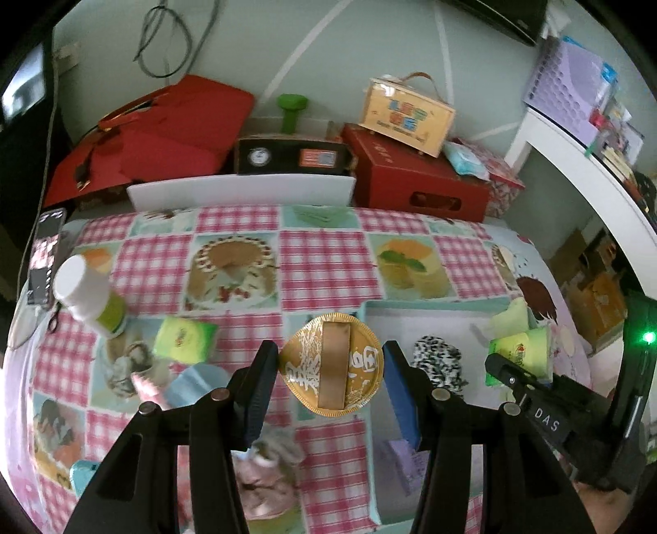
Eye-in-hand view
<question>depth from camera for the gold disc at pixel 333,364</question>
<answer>Looks like 11.2 centimeters.</answer>
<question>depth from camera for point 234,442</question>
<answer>Looks like 6.4 centimeters.</answer>
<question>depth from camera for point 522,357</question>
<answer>Looks like 15.7 centimeters.</answer>
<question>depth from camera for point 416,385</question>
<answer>Looks like 8.4 centimeters.</answer>
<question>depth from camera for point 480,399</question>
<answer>Looks like 24.3 centimeters.</answer>
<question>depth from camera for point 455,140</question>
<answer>Looks like 60.7 centimeters.</answer>
